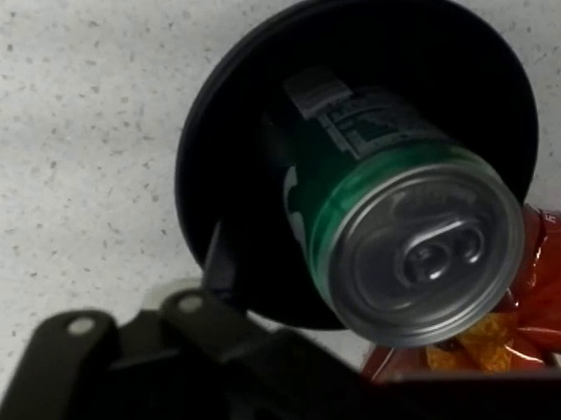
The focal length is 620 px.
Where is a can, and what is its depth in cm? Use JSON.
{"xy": [404, 209], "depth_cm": 15.1}
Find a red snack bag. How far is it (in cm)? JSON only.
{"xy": [547, 330], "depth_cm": 27.0}
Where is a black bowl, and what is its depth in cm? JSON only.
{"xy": [441, 69], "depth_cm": 20.6}
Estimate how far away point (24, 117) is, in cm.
23.3
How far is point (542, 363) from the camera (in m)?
0.272
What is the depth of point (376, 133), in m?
0.164
